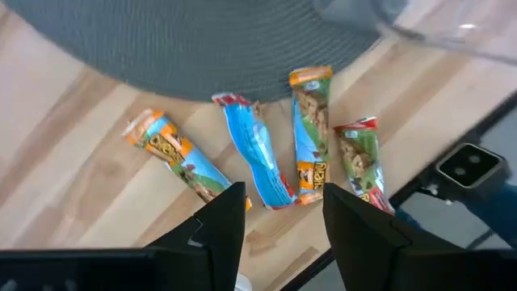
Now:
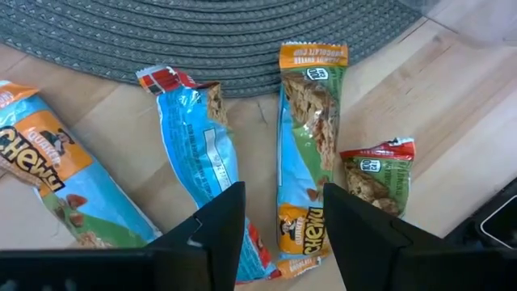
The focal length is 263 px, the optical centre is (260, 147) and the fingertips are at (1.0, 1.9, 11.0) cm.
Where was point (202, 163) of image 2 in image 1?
[252, 142]
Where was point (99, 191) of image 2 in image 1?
[199, 161]
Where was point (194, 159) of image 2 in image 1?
[248, 141]
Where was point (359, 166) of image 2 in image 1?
[345, 135]
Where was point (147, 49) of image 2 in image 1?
[215, 82]
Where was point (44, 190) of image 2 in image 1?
[171, 163]
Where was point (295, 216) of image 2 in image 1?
[307, 167]
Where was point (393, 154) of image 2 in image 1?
[364, 126]
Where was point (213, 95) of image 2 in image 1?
[255, 107]
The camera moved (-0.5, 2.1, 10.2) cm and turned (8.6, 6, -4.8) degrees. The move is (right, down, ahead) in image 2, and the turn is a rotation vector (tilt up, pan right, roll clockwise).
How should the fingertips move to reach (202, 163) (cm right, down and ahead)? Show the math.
Same point in image 1: (252, 142)
Lens distortion: small
With the camera's turn undone = (252, 142) rotated by (-8.6, -6, 4.8) degrees = (223, 180)
Parallax in x = 223 − 202 = 21 px
Pixels from centre = 223 − 260 = -37 px
Depth = (focal length × move right − pixels from centre × move ahead) ÷ parallax = (263 × (-0.5) − (-37) × 10.2) ÷ 21 = (-131.5 − (-377.4)) ÷ 21 = 245.9 ÷ 21 = 11.7 cm
Right of the camera = (x − centre x) × depth ÷ focal length = (202 − 260) × 11.7 ÷ 263 = -2.6 cm
Down from the camera = (y − centre y) × depth ÷ focal length = (163 − 147) × 11.7 ÷ 263 = 0.7 cm
Offset = (right, down, depth) − fingertips = (-2.6, 0.7, 11.7) − (1.0, 1.9, 11.0) = (-3.6, -1.2, 0.7) cm
Would closing now pinch that exact spot? maybe
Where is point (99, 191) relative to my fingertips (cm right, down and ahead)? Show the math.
Same point in image 1: (199, 161)
Lens distortion: small
With the camera's turn undone = (199, 161) rotated by (-8.6, -6, 4.8) degrees = (165, 196)
Parallax in x = 165 − 99 = 66 px
Pixels from centre = 165 − 260 = -95 px
Depth = (focal length × move right − pixels from centre × move ahead) ÷ parallax = (263 × (-0.5) − (-95) × 10.2) ÷ 66 = (-131.5 − (-969)) ÷ 66 = 837.5 ÷ 66 = 12.7 cm
Right of the camera = (x − centre x) × depth ÷ focal length = (99 − 260) × 12.7 ÷ 263 = -7.8 cm
Down from the camera = (y − centre y) × depth ÷ focal length = (191 − 147) × 12.7 ÷ 263 = 2.1 cm
Offset = (right, down, depth) − fingertips = (-7.8, 2.1, 12.7) − (1.0, 1.9, 11.0) = (-8.8, 0.2, 1.7) cm
Would closing now pinch that exact spot? no
